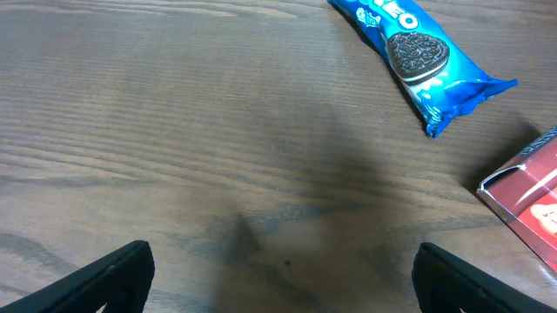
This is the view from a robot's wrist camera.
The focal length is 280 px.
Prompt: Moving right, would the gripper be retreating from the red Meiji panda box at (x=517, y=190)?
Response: Nope.

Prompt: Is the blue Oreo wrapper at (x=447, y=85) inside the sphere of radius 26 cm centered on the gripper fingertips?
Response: Yep.

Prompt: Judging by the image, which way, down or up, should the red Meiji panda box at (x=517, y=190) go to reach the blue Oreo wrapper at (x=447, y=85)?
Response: up

